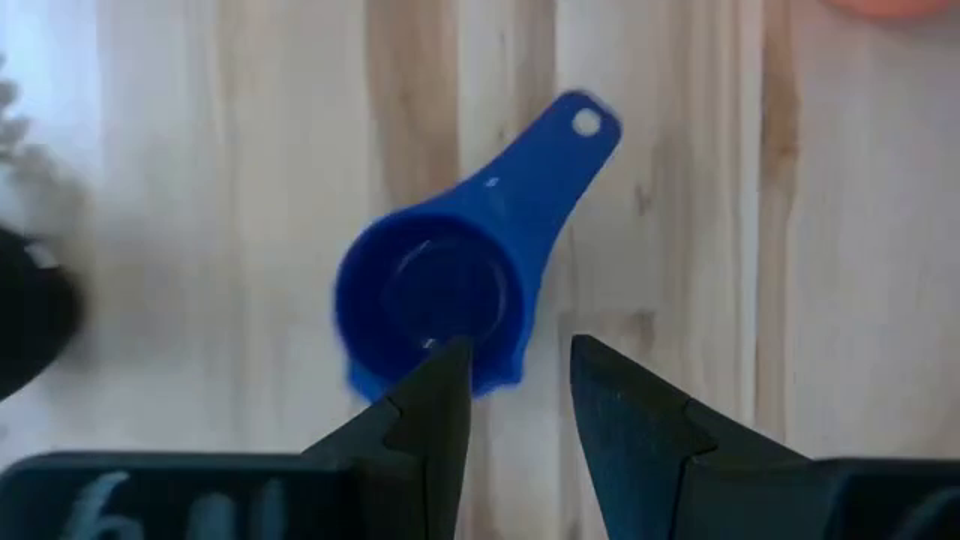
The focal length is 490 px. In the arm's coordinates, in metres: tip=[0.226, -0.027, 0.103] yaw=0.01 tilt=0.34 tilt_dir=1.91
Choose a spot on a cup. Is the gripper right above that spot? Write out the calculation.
Cup: pixel (435, 293)
Where the gripper would land: (533, 319)
Offset right in the picture ≈ -0.045 m
Offset up in the picture ≈ 0.007 m
Picture right, in the arm's axes = (cos(yaw), sin(yaw)) = (cos(0.01), sin(0.01)) = (1.000, 0.010)
Picture up, in the arm's axes = (-sin(yaw), cos(yaw)) = (-0.010, 1.000)
Move = offset right × picture right + offset up × picture up = -0.045 × (1.000, 0.010) + 0.007 × (-0.010, 1.000) = (-0.045, 0.007) m
New position = tip + move = (0.226, -0.027) + (-0.045, 0.007) = (0.181, -0.020) m
Distance to move = √((-0.045)² + 0.007²) = 0.046 m
Lined up (within 0.02 m)? 0.046 ≥ 0.02, so no
